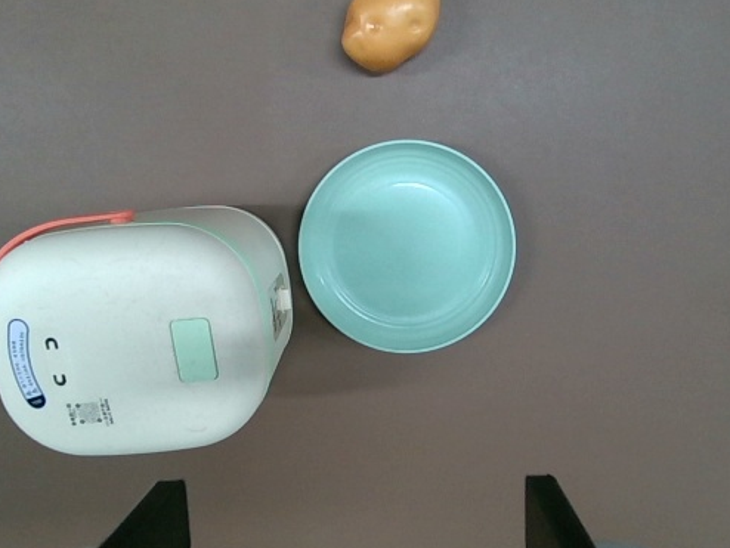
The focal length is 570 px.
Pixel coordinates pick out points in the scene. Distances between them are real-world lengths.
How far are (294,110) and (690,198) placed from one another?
38.2cm

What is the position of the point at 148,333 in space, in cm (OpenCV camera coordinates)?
(-14.1, 3.9, 38.1)

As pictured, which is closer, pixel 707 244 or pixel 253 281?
pixel 253 281

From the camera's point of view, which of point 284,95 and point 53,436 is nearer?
point 53,436

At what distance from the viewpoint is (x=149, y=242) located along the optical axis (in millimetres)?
377

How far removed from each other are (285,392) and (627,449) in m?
0.36

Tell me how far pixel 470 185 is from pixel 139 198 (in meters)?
0.31

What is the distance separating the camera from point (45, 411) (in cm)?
39.7

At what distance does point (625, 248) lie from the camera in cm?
53.6

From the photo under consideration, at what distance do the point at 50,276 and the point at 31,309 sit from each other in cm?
2.6

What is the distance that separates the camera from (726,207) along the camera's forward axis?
522mm

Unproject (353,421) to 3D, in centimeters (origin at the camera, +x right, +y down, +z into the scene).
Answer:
(-1.1, 15.4, 59.3)

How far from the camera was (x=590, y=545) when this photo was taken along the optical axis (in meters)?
0.11

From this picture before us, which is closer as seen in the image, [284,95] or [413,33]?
[413,33]

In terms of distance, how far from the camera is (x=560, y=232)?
21.11 inches

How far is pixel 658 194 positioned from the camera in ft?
1.72

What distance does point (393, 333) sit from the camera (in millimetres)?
550

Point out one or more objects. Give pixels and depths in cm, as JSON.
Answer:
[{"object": "potato", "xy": [393, 18], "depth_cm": 45.1}, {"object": "pale green plate", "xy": [405, 245], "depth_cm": 54.1}]
